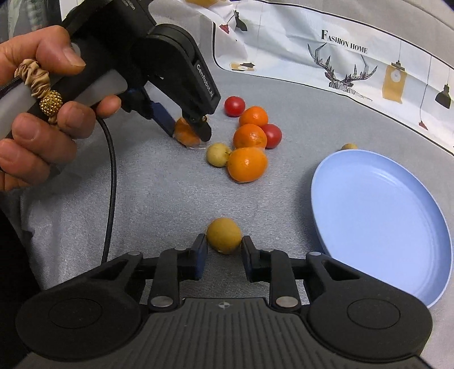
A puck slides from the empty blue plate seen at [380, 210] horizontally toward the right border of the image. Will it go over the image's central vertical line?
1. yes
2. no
2
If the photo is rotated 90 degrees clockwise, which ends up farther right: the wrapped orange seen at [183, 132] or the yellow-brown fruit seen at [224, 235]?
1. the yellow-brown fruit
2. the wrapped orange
2
